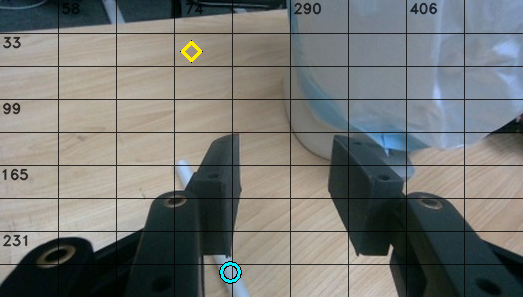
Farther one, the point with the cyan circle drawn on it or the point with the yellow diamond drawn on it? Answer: Of the point with the cyan circle drawn on it and the point with the yellow diamond drawn on it, the camera is farther from the point with the yellow diamond drawn on it.
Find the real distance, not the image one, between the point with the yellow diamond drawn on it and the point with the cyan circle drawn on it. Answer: Measured in 3D, the distance from the point with the yellow diamond drawn on it to the point with the cyan circle drawn on it is 298 millimeters.
